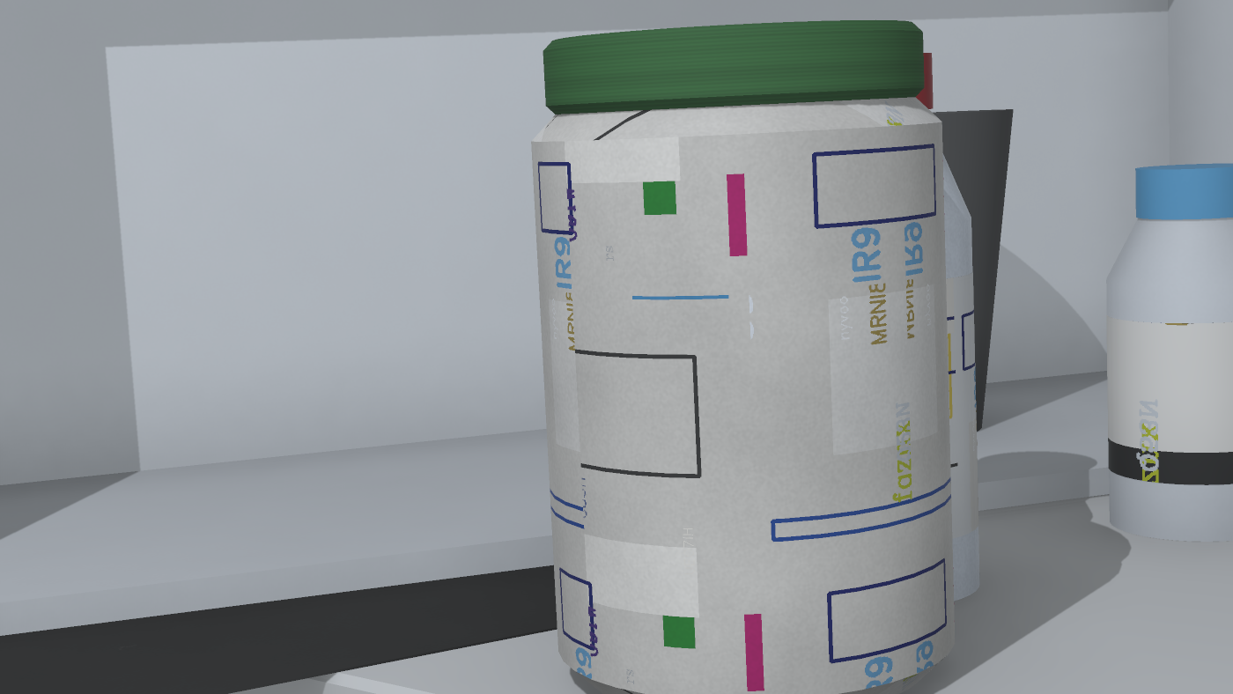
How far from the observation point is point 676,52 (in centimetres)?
33.5

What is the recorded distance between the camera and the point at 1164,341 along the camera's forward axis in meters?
0.471

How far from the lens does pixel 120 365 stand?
594 millimetres

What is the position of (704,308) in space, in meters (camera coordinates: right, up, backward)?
(0.016, 0.007, -0.337)

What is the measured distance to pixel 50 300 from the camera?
58.5 cm

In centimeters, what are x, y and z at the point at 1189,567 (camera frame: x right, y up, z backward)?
(14.1, -5.4, -44.9)

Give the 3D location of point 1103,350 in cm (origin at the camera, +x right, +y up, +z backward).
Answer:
(19.1, -0.2, -71.2)

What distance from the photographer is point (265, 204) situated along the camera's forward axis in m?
0.603

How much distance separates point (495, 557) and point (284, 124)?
0.197 m

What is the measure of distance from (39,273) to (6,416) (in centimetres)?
4.7

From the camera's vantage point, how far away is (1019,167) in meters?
0.691

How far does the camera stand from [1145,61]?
27.70 inches

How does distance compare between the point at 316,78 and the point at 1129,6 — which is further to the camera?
the point at 1129,6

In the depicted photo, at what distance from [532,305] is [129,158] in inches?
5.68

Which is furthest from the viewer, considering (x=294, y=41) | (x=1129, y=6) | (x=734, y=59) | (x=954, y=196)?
(x=1129, y=6)

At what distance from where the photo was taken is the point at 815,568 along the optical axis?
1.126 ft

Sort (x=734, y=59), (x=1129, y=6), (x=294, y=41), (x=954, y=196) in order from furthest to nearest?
(x=1129, y=6), (x=294, y=41), (x=954, y=196), (x=734, y=59)

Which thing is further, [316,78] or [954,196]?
[316,78]

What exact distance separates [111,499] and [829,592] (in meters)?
0.286

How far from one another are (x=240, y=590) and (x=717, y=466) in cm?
16.5

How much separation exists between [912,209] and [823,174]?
23 millimetres

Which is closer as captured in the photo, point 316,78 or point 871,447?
point 871,447

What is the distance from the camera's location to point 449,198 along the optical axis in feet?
2.043
